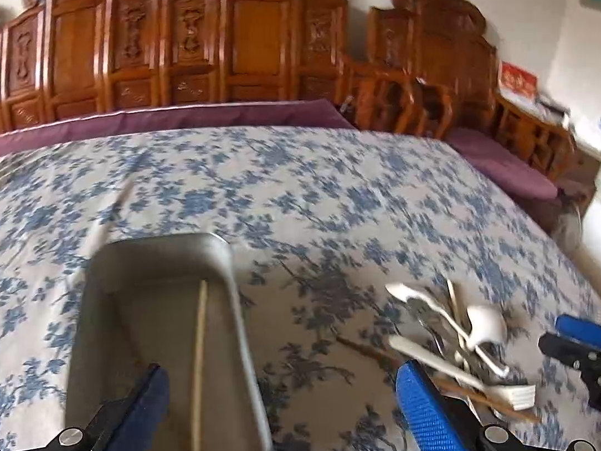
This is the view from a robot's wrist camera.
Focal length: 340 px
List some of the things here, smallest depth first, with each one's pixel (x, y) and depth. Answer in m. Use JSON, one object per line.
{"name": "white plastic fork", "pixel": [522, 398], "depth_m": 0.232}
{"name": "wooden chopstick", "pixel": [385, 360], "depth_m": 0.279}
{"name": "white ladle", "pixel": [401, 291], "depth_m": 0.320}
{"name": "purple seat cushion", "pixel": [491, 159], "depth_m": 0.967}

